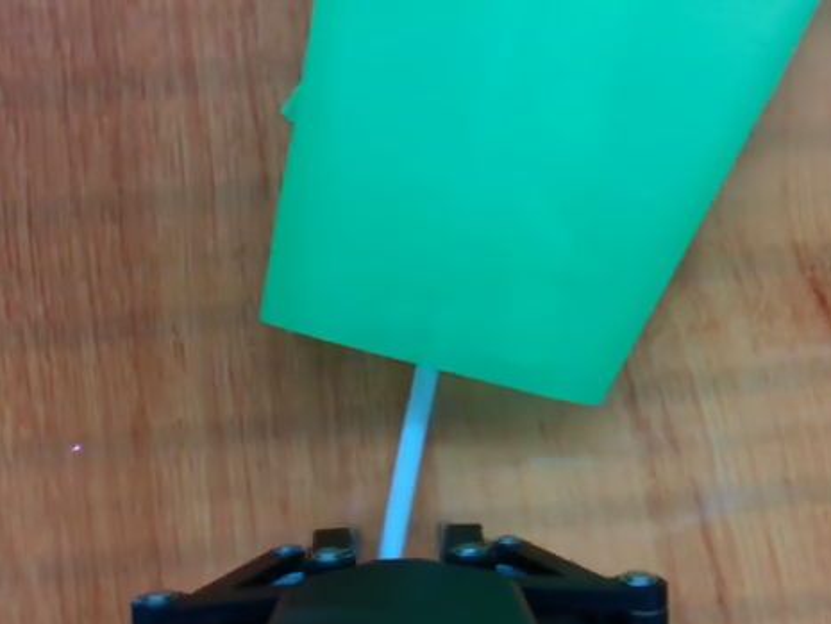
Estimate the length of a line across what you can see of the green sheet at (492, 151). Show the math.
Real span ≈ 13.3 cm
Edges: (293, 103), (708, 205)
Span in pixels = √((708 - 293)² + (205 - 103)²) = 427 px
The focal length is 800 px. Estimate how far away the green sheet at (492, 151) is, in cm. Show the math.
Depth = focal length × real span / span in pixels = 800 × 13.3 / 427 = 24.9 cm
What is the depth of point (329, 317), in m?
0.249
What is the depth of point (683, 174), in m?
0.251
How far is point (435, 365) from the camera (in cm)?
25.0
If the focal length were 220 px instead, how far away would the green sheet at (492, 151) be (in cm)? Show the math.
Depth = focal length × real span / span in pixels = 220 × 13.3 / 427 = 6.9 cm
